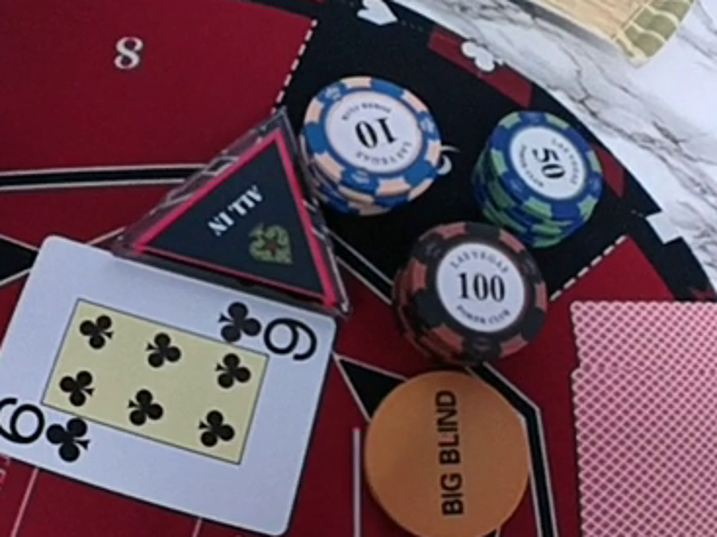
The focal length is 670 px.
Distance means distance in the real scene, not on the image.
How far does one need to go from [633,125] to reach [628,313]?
0.284 feet

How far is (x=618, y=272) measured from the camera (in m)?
0.22

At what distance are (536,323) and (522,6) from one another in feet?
0.51

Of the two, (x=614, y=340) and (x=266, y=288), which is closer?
(x=266, y=288)

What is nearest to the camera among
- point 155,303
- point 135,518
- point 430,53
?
point 135,518

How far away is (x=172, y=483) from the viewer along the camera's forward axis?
0.16 m

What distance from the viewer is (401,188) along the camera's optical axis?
0.610 ft

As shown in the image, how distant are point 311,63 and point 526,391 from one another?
0.13m

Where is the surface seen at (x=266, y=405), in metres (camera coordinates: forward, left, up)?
(0.177, 0.025, -0.037)

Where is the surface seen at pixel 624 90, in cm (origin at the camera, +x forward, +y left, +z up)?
(26.5, -11.2, 7.6)

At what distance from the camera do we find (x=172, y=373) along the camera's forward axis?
0.17 meters

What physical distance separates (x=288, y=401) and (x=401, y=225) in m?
0.07

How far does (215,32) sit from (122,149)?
5.7 cm

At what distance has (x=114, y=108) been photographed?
20.3cm

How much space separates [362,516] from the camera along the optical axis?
0.17 m

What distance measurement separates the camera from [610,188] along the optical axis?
0.24 metres

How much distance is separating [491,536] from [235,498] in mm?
72

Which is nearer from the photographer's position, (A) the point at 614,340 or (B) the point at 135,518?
(B) the point at 135,518

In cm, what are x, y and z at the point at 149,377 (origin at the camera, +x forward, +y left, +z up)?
(17.3, 5.6, -2.9)

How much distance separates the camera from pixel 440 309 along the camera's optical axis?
0.584 ft

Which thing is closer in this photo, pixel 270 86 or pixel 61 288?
pixel 61 288

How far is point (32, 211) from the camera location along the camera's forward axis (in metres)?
0.18

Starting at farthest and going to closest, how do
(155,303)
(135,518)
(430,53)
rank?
(430,53), (155,303), (135,518)
